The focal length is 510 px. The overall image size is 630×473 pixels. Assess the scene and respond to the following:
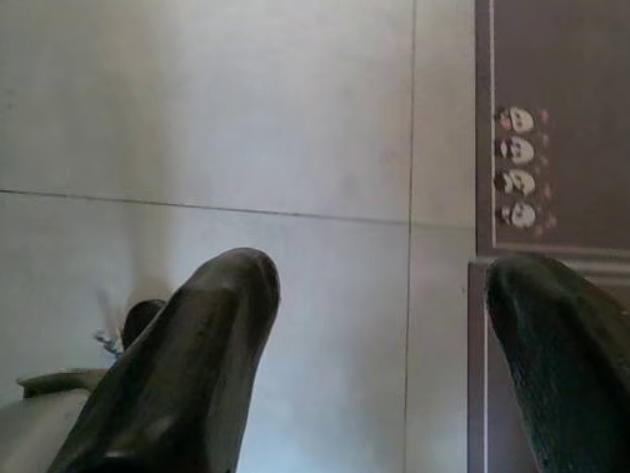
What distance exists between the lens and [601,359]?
64 mm

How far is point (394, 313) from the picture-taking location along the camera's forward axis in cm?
72.0

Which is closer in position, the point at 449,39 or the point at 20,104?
the point at 20,104

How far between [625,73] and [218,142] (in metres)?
0.704

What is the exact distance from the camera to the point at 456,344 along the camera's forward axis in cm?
73.6

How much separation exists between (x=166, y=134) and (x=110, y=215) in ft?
0.417

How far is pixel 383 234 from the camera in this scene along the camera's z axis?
2.382 ft

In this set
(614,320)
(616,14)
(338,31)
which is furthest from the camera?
(616,14)

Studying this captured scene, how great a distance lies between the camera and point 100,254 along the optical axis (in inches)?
25.63

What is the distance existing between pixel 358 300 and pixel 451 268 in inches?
6.04

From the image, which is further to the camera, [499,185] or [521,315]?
[499,185]

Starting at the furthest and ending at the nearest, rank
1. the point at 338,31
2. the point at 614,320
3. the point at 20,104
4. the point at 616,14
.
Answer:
the point at 616,14 > the point at 338,31 > the point at 20,104 > the point at 614,320

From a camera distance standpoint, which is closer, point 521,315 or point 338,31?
point 521,315

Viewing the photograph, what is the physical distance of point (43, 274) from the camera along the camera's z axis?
0.637 metres

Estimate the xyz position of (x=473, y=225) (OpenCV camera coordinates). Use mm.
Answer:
(241, -16, 756)

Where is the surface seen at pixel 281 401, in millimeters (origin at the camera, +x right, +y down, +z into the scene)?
(-44, 219, 675)

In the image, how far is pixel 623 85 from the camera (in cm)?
83.0

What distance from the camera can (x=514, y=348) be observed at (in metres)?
0.088

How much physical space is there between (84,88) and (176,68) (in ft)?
0.389

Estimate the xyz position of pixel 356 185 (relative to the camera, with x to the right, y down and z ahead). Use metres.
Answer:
(0.060, -0.073, 0.724)

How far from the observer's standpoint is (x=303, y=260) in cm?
69.9

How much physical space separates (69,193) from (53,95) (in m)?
0.127

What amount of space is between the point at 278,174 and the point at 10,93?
34.7 centimetres
